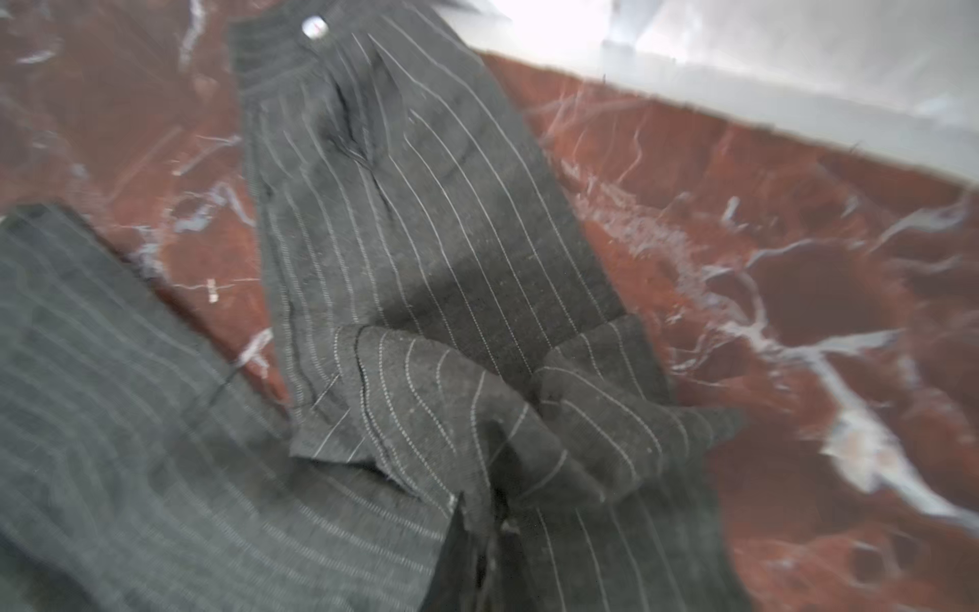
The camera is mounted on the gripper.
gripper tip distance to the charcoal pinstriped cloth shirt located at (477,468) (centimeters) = 1.2
